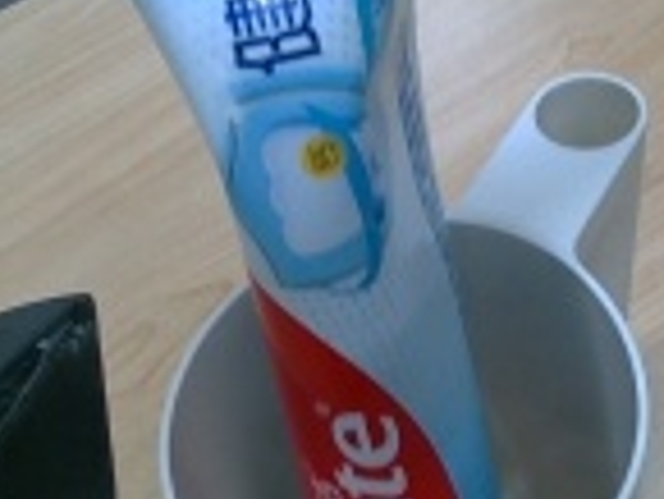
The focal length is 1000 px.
Estimate how far from the lens the looped handle at pixel (565, 176) is.
Options: 5.7 centimetres | 9.9 centimetres | 17.1 centimetres | 29.7 centimetres
=> 17.1 centimetres
What distance is the spot at (103, 272) from the camera at?
Options: 54.0 centimetres | 18.7 centimetres | 31.8 centimetres
=> 31.8 centimetres
Could you check which is nearer to the camera, the spot at (190, 121) or the spot at (208, 16)?
Options: the spot at (190, 121) | the spot at (208, 16)
=> the spot at (208, 16)
